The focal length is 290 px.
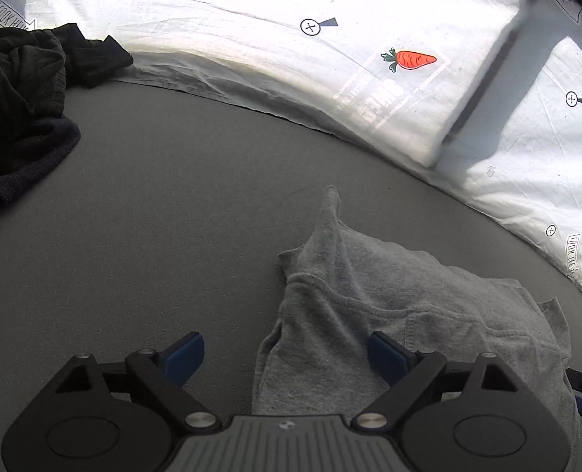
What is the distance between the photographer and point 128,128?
0.962ft

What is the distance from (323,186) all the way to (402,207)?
0.106 metres

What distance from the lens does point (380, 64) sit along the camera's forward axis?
1.120ft

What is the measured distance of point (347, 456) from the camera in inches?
1.73

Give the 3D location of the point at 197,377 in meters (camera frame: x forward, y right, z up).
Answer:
(0.149, -0.055, -0.082)

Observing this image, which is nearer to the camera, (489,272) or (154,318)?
(154,318)

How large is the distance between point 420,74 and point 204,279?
0.377 m

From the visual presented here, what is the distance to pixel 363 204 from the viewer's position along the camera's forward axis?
30.9 cm

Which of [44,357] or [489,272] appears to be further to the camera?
[489,272]

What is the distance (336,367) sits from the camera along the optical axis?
0.138 metres

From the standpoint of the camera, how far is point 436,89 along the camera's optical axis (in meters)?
0.334

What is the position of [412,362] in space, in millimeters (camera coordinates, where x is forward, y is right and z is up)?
(98, 48, -48)

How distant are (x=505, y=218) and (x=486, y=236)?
0.337 feet

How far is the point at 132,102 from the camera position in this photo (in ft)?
1.112

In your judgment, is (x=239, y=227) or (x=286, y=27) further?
(x=286, y=27)

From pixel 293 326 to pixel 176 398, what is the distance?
0.089 metres

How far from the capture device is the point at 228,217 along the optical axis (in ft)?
0.788

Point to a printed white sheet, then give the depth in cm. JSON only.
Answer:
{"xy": [325, 63], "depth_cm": 36.7}

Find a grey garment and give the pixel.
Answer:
(383, 304)
